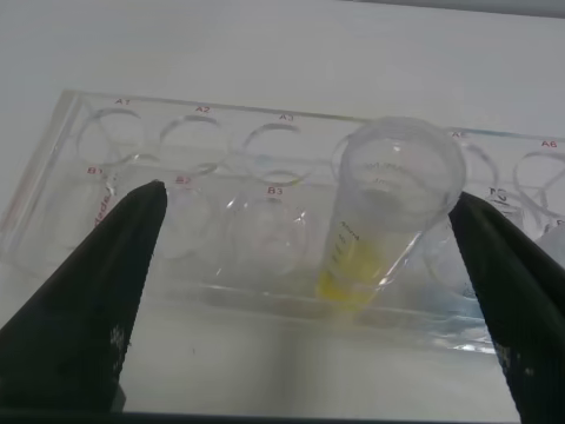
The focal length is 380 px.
Operator: the camera and the spot at 4,108 more than 50 centimeters apart?
Robot: nope
Operator: What is the Euclidean distance between the spot at 437,331 and the spot at 4,108?
Robot: approx. 32.3 centimeters
Operator: Tell which is farther away: the spot at 293,385 or the spot at 191,68.
Robot: the spot at 191,68
Operator: dist the spot at 230,167 to the spot at 205,57?
Robot: approx. 11.6 centimeters
Operator: So how far away from us is the spot at 108,358 in this picture?
Robot: approx. 8.0 centimeters
